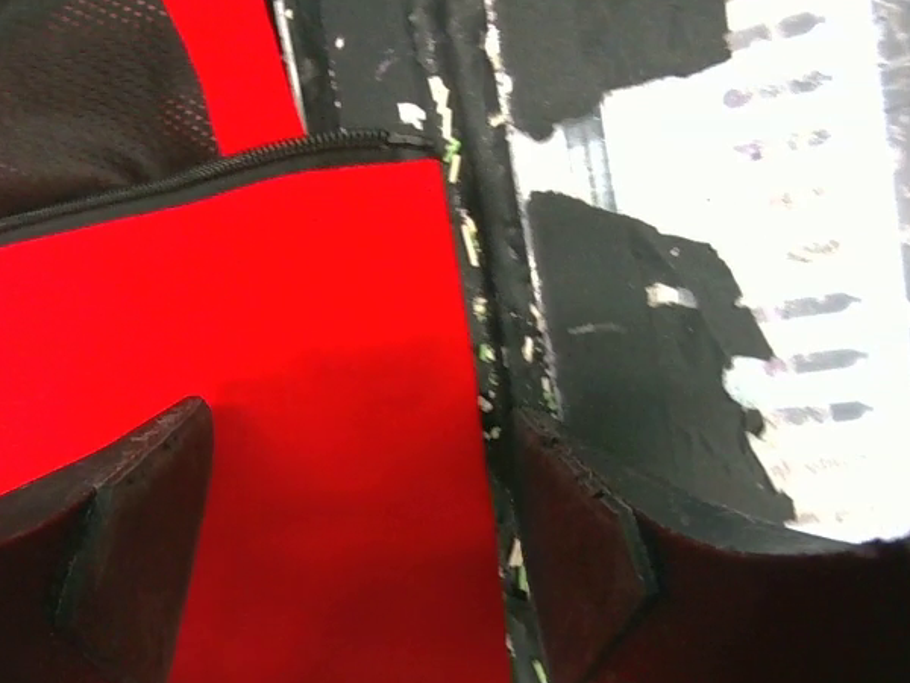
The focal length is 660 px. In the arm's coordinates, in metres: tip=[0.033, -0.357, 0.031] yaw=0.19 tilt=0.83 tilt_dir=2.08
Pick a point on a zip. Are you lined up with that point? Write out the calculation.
Zip: at (340, 149)
Going straight down, the gripper lands at: (358, 415)
Error right in the image: about -0.007 m
Error up in the image: about 0.060 m
Image right, in the arm's axes = (cos(yaw), sin(yaw)) = (cos(0.19), sin(0.19)) = (0.982, 0.189)
Image up, in the arm's axes = (-sin(yaw), cos(yaw)) = (-0.189, 0.982)
Move = error right * image right + error up * image up = -0.007 * (0.982, 0.189) + 0.060 * (-0.189, 0.982) = (-0.018, 0.058) m
Goal = tip + move = (0.033, -0.357) + (-0.018, 0.058) = (0.015, -0.299) m
Distance to move = sqrt((-0.018)^2 + 0.058^2) = 0.061 m
Lined up (within 0.02 m)? 0.061 >= 0.02, so no
